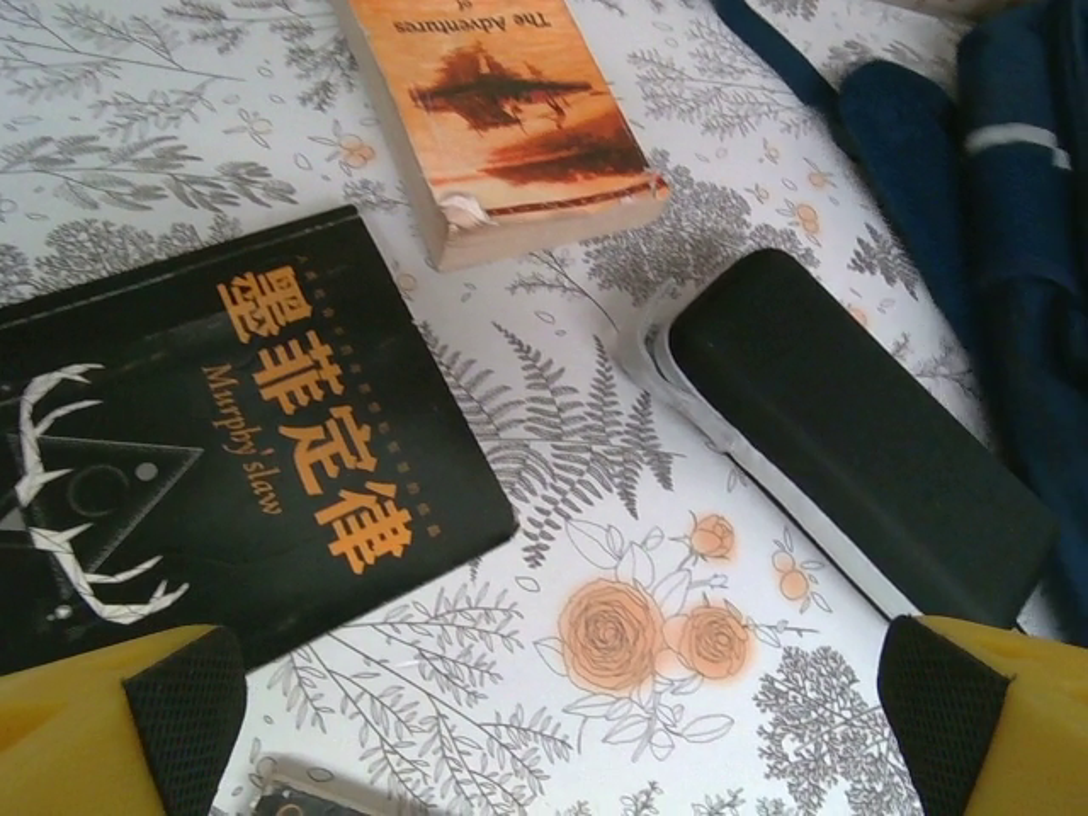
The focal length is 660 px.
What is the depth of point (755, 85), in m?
0.357
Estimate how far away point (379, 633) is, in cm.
22.6
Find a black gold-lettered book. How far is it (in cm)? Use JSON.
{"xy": [206, 444], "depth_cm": 22.0}
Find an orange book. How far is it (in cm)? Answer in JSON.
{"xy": [504, 119], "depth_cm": 28.0}
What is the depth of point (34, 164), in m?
0.252
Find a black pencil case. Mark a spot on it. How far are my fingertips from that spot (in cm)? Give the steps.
Where the fingertips would meet: at (562, 651), depth ~ 9.4 cm
Black pencil case: at (861, 444), depth ~ 24.2 cm
Forward = object depth - fingertip depth = 24.2 - 9.4 = 14.8 cm
Right of the fingertips ~ 11.3 cm
Down from the fingertips ~ -2.1 cm
Total distance = sqrt(forward**2 + right**2 + down**2) = sqrt(14.8**2 + 11.3**2 + (-2.1)**2) = 18.7 cm
